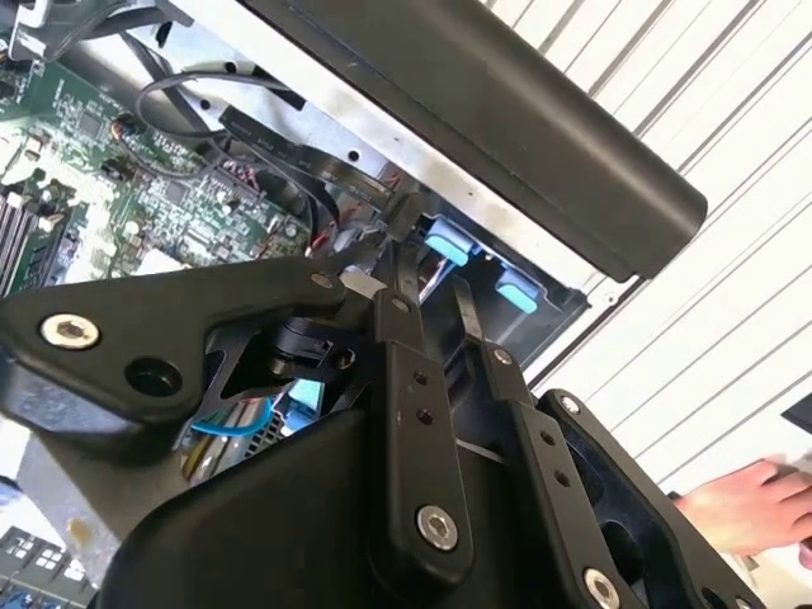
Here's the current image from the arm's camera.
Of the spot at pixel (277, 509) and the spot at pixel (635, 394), the spot at pixel (635, 394) is lower.
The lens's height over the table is 0.312 m.
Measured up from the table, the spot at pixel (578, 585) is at 0.273 m.
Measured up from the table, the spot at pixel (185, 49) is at 0.089 m.
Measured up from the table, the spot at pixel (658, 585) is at 0.261 m.
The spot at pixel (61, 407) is 0.266 m above the table.
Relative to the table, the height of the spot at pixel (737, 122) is 0.000 m.
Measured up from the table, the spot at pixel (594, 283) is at 0.160 m.
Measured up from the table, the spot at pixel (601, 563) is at 0.268 m.
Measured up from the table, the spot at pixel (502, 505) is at 0.255 m.
